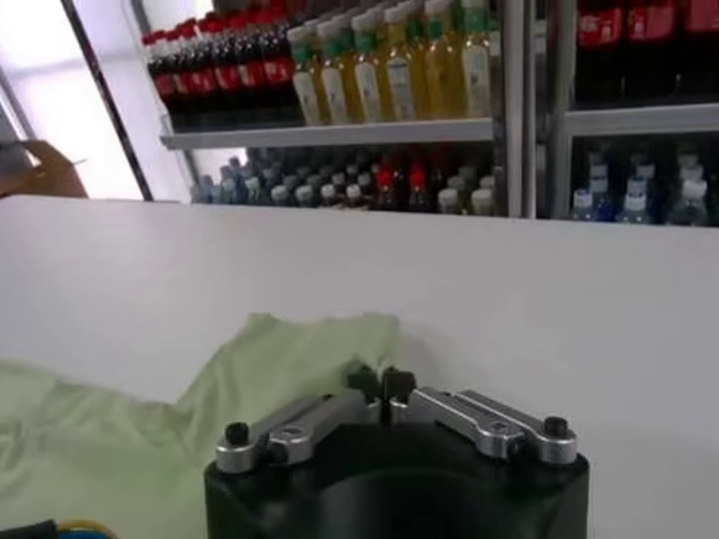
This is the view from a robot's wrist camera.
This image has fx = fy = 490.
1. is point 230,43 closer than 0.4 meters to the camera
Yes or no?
no
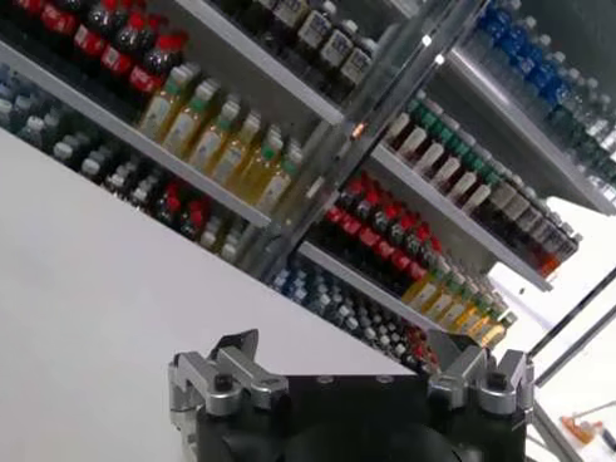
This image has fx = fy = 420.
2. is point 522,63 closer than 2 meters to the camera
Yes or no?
yes
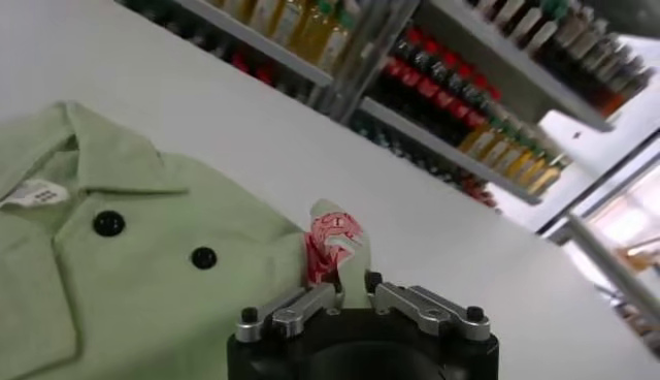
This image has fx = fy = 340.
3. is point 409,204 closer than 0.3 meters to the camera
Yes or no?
no
